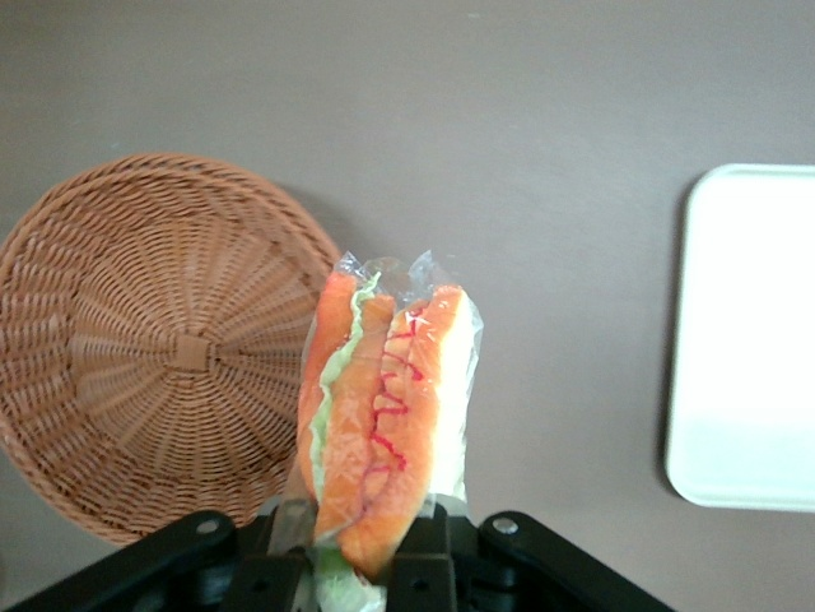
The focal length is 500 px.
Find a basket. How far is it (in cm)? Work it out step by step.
Location: (153, 346)
Edge pixels: (103, 538), (191, 157)
Size in the image = √((191 − 103)² + (538 − 157)²) = 391 px
True size ≈ 28.8 cm
Distance from the camera = focal length × true size / size in the image = 500 × 28.8 / 391 = 36.8 cm
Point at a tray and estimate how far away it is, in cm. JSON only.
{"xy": [745, 337], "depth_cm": 38.4}
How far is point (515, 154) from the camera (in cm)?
38.2
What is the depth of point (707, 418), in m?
0.39
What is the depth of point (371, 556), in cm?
10.0
